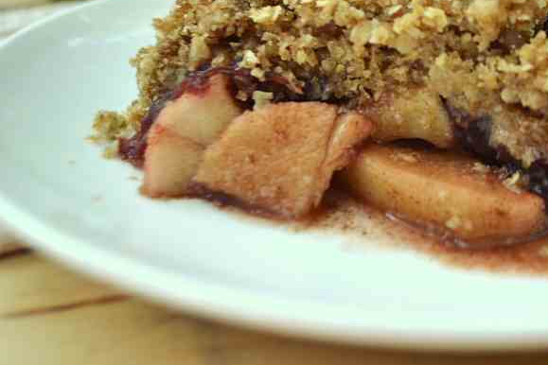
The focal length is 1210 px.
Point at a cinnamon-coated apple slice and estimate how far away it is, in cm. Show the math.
Location: (443, 193)
Endpoints: (348, 165), (547, 223)
Span in pixels = √((547 - 348)² + (223 - 165)²) = 207 px
True span ≈ 3.4 cm
Distance = focal length × true span / span in pixels = 1210 × 3.4 / 207 = 19.9 cm
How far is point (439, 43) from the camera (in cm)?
20.4
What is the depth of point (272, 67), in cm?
21.3
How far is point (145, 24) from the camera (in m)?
0.28
